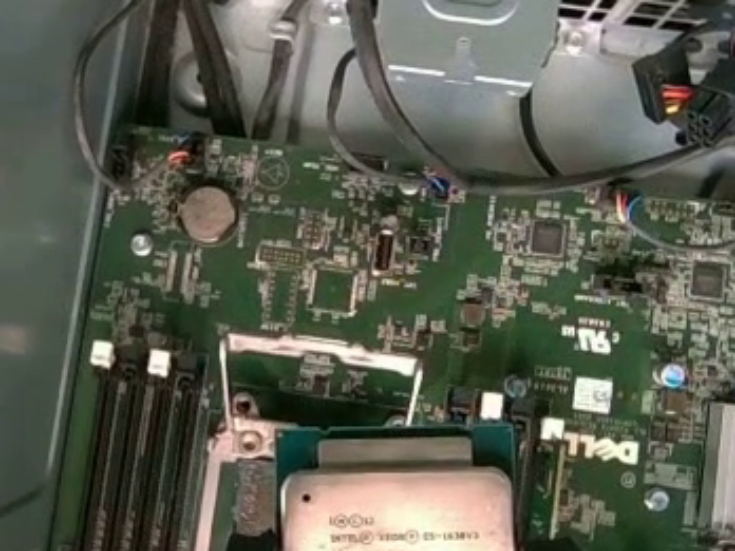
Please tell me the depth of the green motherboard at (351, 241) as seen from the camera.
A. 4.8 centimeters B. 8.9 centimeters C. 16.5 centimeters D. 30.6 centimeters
D
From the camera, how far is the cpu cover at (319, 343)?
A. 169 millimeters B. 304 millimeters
B
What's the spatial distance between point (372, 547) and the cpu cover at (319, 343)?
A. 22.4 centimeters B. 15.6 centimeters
B
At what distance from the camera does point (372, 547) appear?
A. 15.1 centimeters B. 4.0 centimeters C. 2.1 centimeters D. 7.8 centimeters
A
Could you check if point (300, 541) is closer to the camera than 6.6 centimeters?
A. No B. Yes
A
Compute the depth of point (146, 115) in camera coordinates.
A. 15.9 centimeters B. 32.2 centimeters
B
